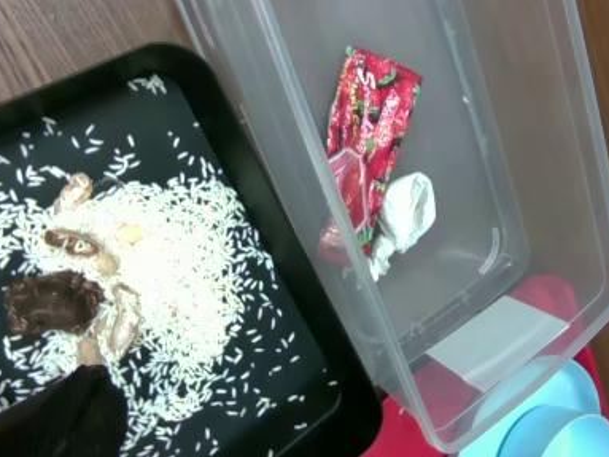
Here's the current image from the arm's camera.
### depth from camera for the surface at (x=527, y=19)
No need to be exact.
303 mm or so.

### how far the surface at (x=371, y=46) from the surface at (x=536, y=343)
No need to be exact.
222 mm

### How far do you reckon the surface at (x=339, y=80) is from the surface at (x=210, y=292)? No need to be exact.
That's roughly 152 mm.

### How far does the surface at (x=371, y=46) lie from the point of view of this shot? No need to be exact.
Somewhere near 339 mm.

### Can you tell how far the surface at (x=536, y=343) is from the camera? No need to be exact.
Estimated at 318 mm.

